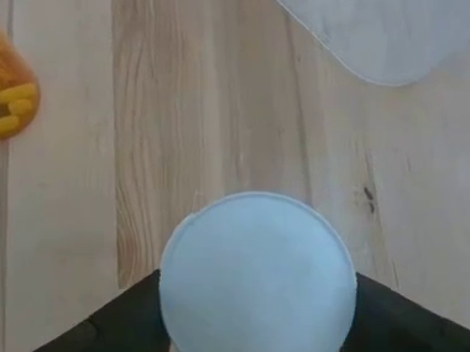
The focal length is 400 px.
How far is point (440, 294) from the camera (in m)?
0.156
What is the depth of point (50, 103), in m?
0.169
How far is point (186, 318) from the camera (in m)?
0.089
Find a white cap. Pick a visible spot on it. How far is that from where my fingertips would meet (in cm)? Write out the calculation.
Where the fingertips would meet: pixel (253, 282), depth ≈ 10.9 cm
White cap: pixel (257, 273), depth ≈ 9.1 cm
Forward = object depth - fingertip depth = 9.1 - 10.9 = -1.8 cm
Right of the fingertips ≈ -0.1 cm
Down from the fingertips ≈ -0.5 cm
Distance = √(forward² + right² + down²) = √((-1.8)² + (-0.1)² + (-0.5)²) = 1.9 cm
